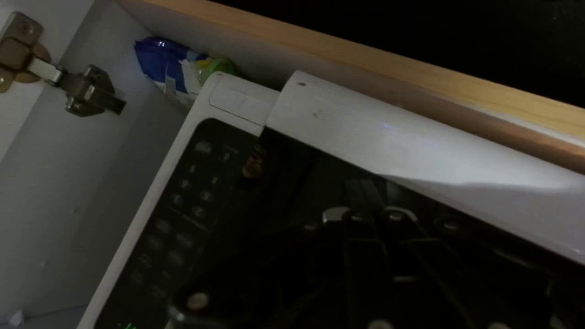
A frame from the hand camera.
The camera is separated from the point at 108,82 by 32.8 cm.
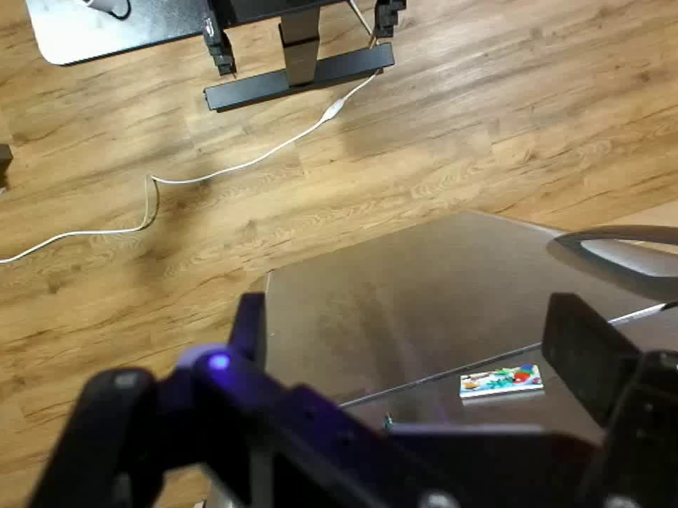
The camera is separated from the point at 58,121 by 181.7 cm.
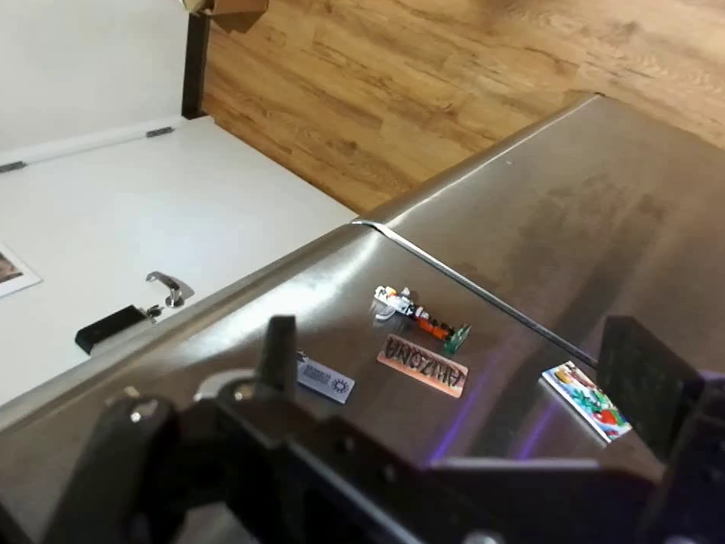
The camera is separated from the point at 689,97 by 158.4 cm.
